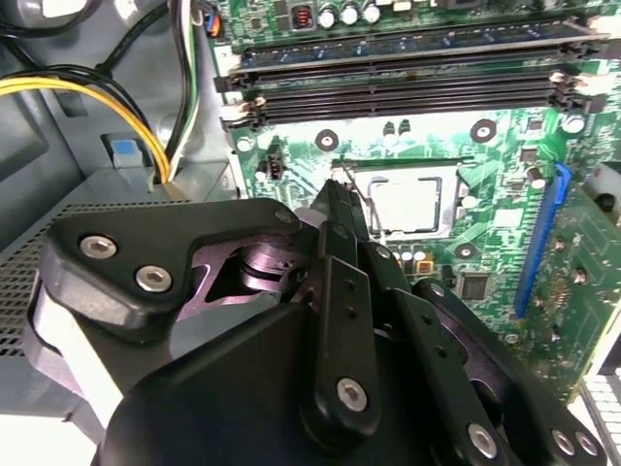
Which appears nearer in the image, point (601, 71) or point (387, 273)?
point (387, 273)

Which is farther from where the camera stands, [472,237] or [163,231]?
[472,237]

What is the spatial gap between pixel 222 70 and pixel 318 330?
5.75 inches

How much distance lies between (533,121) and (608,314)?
8.9 cm

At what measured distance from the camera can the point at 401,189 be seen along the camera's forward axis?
20.2 centimetres

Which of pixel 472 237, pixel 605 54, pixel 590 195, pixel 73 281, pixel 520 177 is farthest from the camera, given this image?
pixel 472 237

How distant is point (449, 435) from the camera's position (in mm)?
65

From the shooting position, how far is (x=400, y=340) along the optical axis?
0.09 m

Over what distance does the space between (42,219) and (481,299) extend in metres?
0.26

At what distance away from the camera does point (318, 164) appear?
0.20m

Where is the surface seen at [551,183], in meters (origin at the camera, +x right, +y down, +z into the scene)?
(0.121, -0.024, 0.191)

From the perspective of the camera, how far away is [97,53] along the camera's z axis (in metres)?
0.19

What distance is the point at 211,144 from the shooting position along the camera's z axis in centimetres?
21.6

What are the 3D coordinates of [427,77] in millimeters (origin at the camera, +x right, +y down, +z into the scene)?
(52, -68, 170)

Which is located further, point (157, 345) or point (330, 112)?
point (330, 112)

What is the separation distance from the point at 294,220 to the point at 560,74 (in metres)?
0.13

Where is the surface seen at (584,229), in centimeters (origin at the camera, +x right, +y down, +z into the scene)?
(11.9, -0.1, 16.4)

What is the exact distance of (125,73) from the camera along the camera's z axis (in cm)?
19.8

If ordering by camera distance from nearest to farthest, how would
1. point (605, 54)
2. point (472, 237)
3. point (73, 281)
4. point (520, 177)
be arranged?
point (73, 281)
point (605, 54)
point (520, 177)
point (472, 237)

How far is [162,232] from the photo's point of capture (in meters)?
0.09

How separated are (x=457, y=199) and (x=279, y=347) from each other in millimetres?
159

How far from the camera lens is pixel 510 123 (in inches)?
7.03

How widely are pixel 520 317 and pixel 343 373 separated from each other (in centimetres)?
21.7
